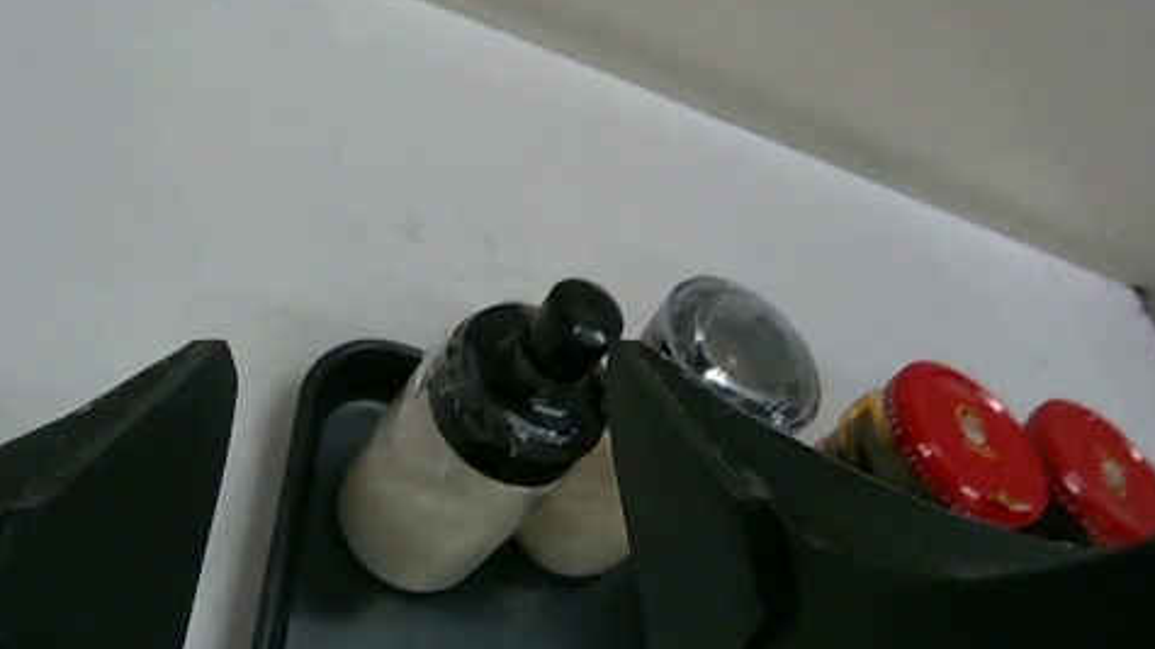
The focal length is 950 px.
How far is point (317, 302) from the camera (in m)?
0.428
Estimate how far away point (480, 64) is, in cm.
60.3
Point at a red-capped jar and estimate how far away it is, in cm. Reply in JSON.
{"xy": [932, 436], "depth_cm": 32.7}
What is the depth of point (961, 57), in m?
0.680
